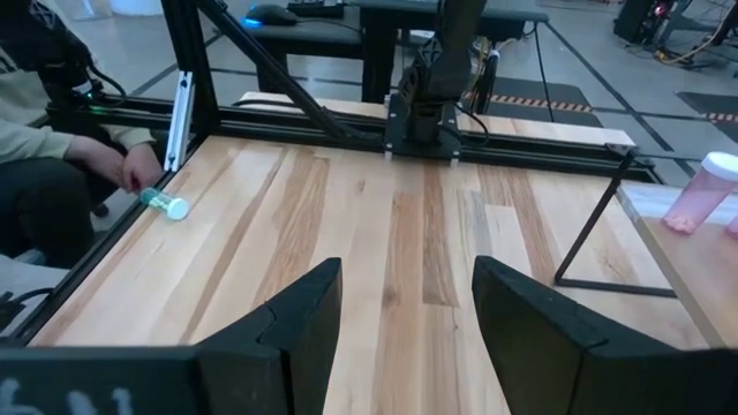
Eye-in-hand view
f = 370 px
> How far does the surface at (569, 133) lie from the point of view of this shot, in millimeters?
715 mm
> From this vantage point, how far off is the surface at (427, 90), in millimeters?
528 mm
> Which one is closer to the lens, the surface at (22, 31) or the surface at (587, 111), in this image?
The surface at (22, 31)
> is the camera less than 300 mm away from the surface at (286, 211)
No
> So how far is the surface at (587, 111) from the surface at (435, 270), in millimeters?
2878 mm
